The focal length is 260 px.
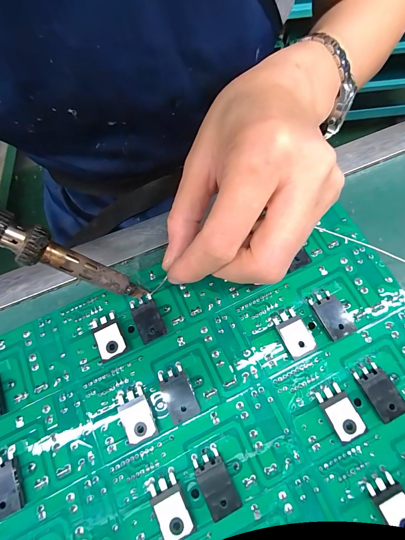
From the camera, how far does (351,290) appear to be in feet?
0.512

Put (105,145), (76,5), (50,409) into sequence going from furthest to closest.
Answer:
(105,145) → (50,409) → (76,5)

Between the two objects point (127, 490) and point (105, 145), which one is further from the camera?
point (105, 145)

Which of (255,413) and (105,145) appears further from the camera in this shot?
(105,145)

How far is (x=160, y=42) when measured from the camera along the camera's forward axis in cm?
14.7

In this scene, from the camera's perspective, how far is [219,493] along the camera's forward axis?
12.5cm

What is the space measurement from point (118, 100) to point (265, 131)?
0.120m

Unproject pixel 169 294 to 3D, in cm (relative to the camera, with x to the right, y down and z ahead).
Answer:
(-2.0, 1.5, 16.0)

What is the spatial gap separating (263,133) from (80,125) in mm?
146

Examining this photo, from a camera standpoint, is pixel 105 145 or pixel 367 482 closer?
pixel 367 482

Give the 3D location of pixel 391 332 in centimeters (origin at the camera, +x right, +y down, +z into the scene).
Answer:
(10.6, 3.5, 14.8)

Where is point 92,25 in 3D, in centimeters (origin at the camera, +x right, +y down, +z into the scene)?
(-5.4, -11.9, 12.9)

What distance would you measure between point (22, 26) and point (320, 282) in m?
0.198

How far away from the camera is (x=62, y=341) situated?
0.503 feet

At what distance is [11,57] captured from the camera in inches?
5.20

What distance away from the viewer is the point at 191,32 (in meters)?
0.148

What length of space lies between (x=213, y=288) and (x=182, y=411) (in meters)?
0.069

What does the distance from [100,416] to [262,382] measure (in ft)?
0.292

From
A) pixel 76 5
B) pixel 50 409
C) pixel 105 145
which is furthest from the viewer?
pixel 105 145

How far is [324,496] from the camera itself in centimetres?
12.8

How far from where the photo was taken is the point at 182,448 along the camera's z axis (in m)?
0.136

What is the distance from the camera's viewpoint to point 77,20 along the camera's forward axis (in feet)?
0.409

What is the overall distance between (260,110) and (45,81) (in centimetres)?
12.4
